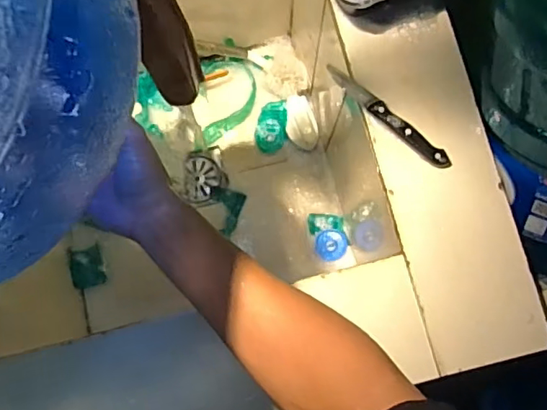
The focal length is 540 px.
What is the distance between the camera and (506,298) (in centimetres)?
60.9

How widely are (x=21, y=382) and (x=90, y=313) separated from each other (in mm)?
388

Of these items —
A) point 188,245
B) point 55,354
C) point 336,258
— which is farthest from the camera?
point 336,258

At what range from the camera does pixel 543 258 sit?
2.468 feet

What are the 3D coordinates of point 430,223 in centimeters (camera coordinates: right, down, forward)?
(18.3, 2.2, 62.6)

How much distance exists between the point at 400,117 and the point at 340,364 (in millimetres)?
352

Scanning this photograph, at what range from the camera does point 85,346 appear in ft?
1.978

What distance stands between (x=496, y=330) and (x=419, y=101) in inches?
11.11

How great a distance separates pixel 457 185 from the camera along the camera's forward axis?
0.631 meters

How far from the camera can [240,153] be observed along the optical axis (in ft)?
3.382

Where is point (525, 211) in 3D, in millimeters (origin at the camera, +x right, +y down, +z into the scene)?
(308, 8, 655)

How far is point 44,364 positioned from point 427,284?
1.432ft

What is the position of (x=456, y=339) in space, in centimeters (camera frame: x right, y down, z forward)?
(20.5, 15.0, 60.0)

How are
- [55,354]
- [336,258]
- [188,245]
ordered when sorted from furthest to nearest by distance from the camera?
[336,258] → [55,354] → [188,245]

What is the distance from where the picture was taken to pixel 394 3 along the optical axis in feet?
2.162

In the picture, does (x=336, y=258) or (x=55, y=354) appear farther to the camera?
(x=336, y=258)

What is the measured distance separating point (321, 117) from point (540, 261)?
17.85 inches

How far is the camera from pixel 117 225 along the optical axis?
0.439 meters

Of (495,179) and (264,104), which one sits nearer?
(495,179)

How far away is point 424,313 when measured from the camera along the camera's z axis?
23.81 inches

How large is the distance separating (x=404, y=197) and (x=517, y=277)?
0.155m

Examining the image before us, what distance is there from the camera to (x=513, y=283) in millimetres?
610

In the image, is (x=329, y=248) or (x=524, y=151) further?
(x=329, y=248)
